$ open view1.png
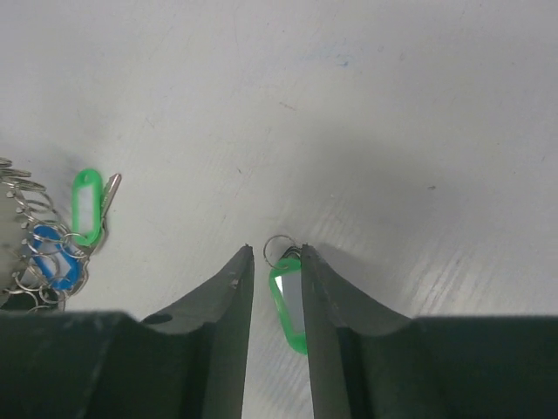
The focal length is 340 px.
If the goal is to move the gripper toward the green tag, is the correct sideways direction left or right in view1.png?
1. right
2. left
2

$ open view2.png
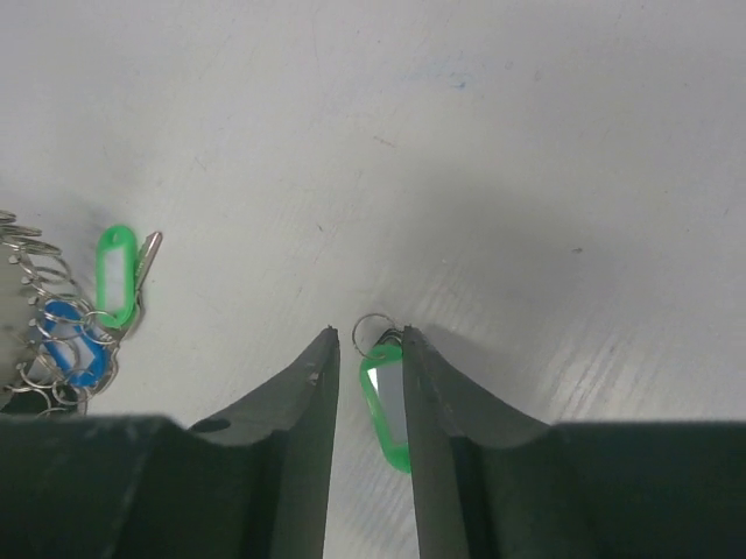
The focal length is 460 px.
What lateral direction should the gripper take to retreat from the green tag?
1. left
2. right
2

